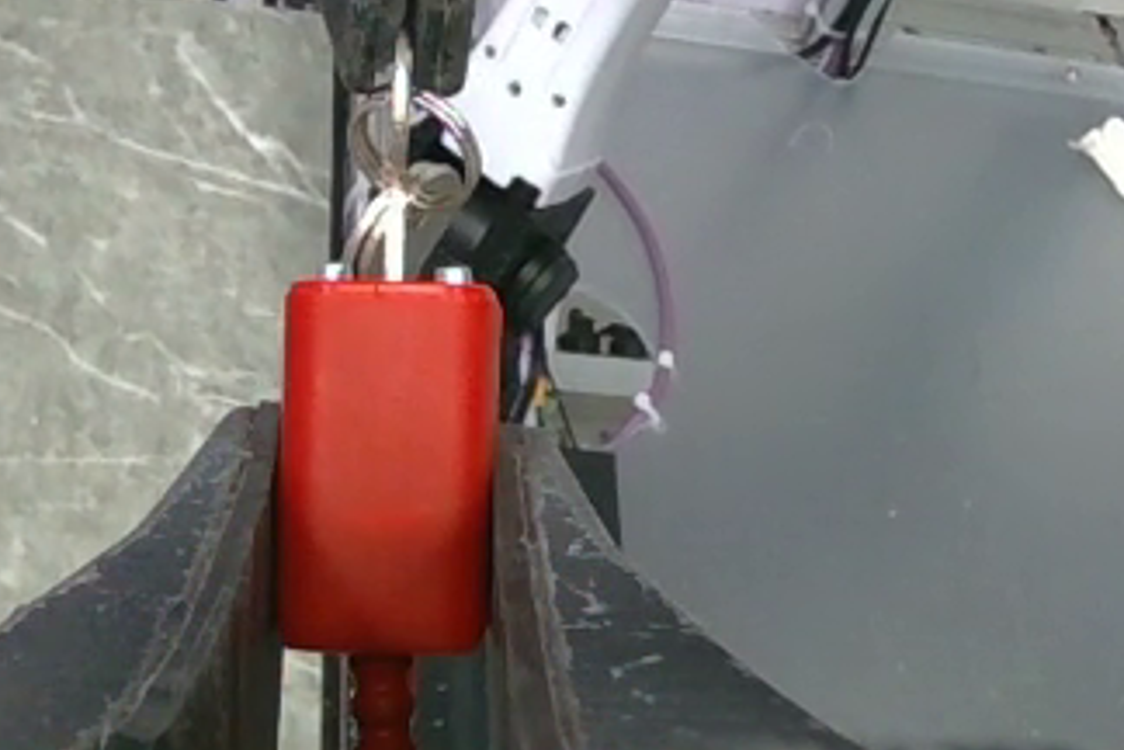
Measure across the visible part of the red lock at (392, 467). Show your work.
True span ≈ 1.7 cm
Endpoints: (280, 462), (492, 473)
Apparent span = √((492 - 280)² + (473 - 462)²) = 212 px
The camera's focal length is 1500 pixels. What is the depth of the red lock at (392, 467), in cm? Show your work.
Distance = focal length × true span / apparent span = 1500 × 1.7 / 212 = 12.0 cm
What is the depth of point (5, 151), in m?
0.76
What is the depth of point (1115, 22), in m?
1.03
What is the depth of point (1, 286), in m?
0.71
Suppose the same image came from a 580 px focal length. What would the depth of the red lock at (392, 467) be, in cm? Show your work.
Distance = focal length × true span / apparent span = 580 × 1.7 / 212 = 4.7 cm
